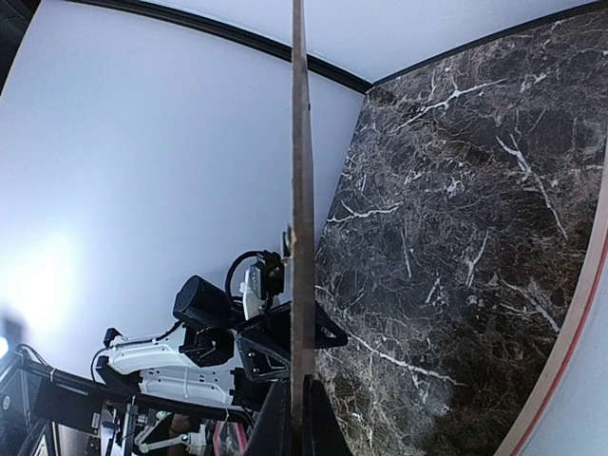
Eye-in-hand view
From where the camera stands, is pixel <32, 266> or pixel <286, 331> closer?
Pixel <286, 331>
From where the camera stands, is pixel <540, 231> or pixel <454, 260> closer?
Pixel <540, 231>
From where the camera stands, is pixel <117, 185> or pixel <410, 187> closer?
Pixel <410, 187>
